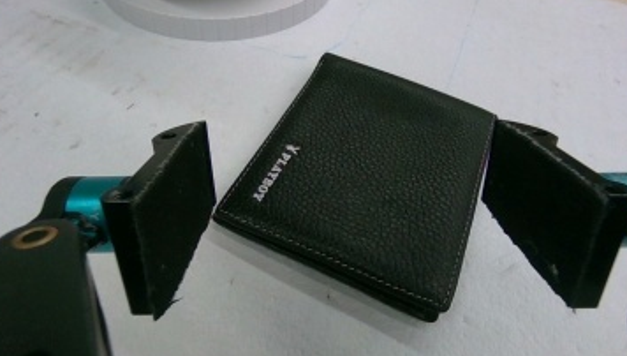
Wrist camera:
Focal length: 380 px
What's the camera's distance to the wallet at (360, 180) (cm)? Roughly 16.5 cm from the viewpoint.
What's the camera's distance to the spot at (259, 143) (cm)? Roughly 18.8 cm from the viewpoint.
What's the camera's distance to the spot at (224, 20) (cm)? Roughly 22.6 cm from the viewpoint.
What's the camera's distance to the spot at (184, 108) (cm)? Roughly 19.9 cm from the viewpoint.
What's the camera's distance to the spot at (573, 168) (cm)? Roughly 8.0 cm from the viewpoint.
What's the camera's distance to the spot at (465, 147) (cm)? Roughly 17.8 cm from the viewpoint.
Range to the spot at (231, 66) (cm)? Depth: 22.0 cm.
